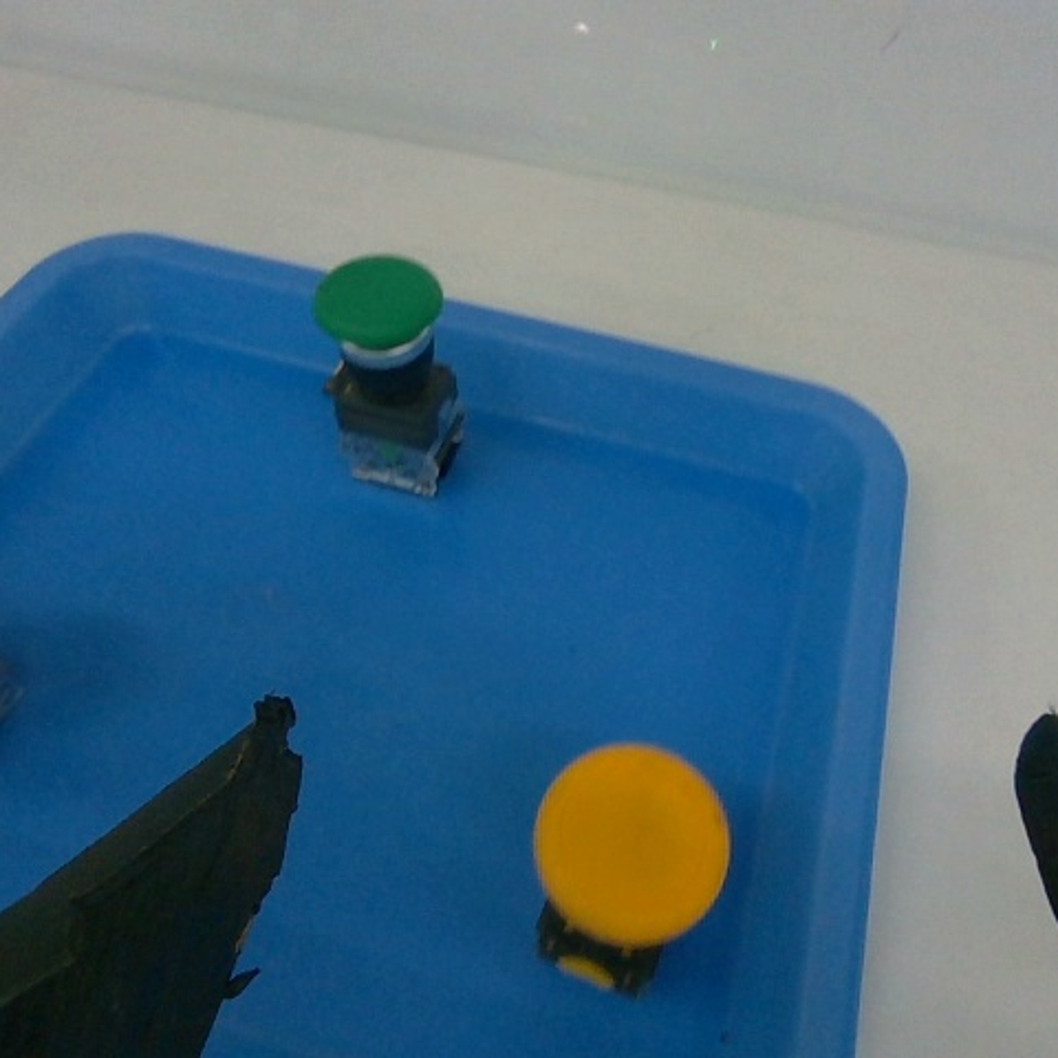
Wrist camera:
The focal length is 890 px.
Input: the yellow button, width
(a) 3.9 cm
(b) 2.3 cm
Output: (a) 3.9 cm
